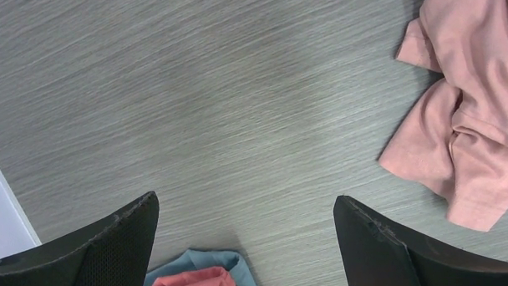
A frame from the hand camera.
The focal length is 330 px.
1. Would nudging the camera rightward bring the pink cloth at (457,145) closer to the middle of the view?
yes
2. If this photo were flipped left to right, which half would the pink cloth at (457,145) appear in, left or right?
left
